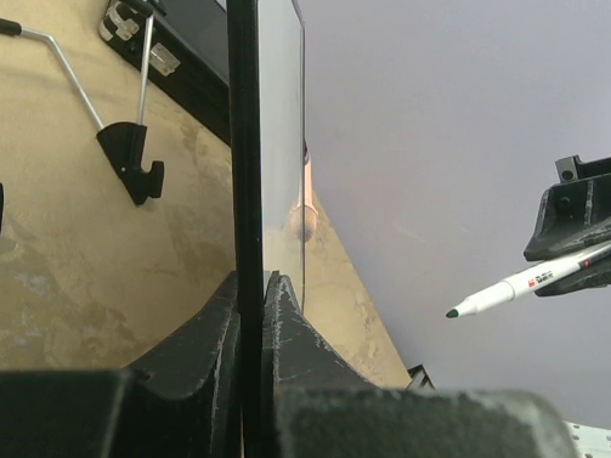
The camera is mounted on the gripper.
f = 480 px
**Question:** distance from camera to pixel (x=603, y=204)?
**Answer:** 25.8 cm

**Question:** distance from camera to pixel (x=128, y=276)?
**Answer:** 34.4 cm

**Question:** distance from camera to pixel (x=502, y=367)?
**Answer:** 70.7 cm

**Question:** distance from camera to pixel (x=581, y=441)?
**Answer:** 42.1 cm

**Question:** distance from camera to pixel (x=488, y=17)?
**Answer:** 69.0 cm

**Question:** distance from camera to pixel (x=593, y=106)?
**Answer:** 64.3 cm

